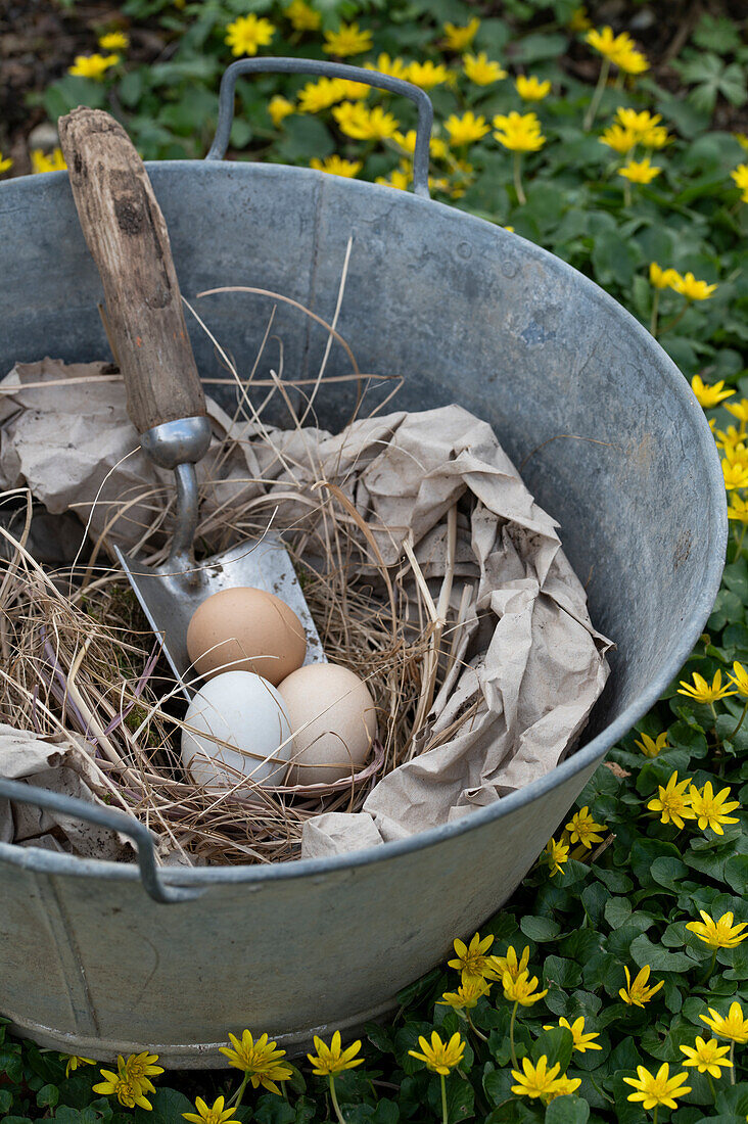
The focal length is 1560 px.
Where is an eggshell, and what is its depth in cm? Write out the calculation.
Position in the image: (327, 721)
Edge pixels: (327, 663), (327, 783)
Size in the image = 783 - 663 = 120 px
True size: about 5.0 cm
Depth = focal length * true size / size in the image = 1560 * 5.0 / 120 = 65.0 cm
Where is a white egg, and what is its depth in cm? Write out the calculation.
Position in the image: (237, 728)
Edge pixels: (221, 789), (251, 671)
Size in the image = sqrt((251 - 221)^2 + (789 - 671)^2) = 122 px
True size: about 5.0 cm
Depth = focal length * true size / size in the image = 1560 * 5.0 / 122 = 63.9 cm
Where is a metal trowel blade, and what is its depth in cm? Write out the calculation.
Position in the image: (207, 580)
Edge pixels: (142, 605), (299, 584)
Size in the image = sqrt((299 - 142)^2 + (605 - 584)^2) = 158 px
True size: about 7.4 cm
Depth = focal length * true size / size in the image = 1560 * 7.4 / 158 = 73.1 cm
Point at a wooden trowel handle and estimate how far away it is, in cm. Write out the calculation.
Position in the image: (132, 269)
Edge pixels: (89, 109), (175, 419)
Size in the image = sqrt((175 - 89)^2 + (419 - 109)^2) = 322 px
True size: about 14.1 cm
Depth = focal length * true size / size in the image = 1560 * 14.1 / 322 = 68.3 cm
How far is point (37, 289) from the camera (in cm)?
72.5
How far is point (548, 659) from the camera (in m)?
0.64
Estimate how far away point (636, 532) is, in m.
0.66
